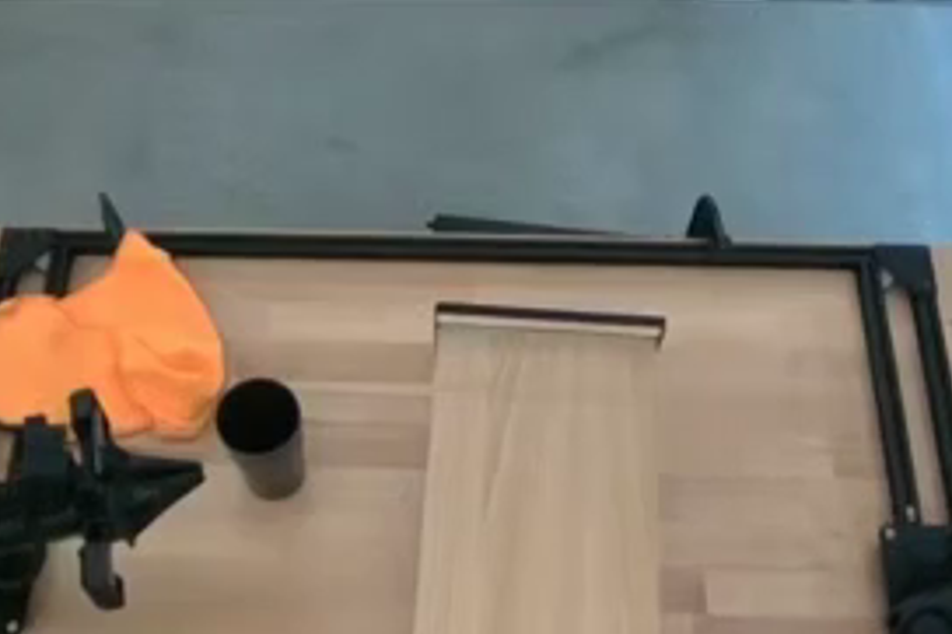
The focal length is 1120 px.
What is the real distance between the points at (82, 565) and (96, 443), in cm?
12.9
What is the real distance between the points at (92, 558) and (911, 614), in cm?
60.0
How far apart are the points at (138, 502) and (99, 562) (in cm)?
6.4
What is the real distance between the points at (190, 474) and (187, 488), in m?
0.012
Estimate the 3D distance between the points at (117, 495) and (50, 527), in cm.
5.9
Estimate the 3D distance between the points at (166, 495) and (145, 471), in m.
0.027
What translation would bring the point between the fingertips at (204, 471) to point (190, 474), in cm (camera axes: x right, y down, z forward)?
-0.9, 0.2, -0.9
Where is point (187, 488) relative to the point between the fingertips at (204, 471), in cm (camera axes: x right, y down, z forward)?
-1.3, 1.4, -0.7
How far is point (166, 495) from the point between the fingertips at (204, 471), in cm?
3.6
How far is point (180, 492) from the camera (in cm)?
88.9
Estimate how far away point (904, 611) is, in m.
0.810
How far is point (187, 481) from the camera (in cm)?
88.5
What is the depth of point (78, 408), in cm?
90.2
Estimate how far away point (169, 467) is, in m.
0.890
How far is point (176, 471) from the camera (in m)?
0.894
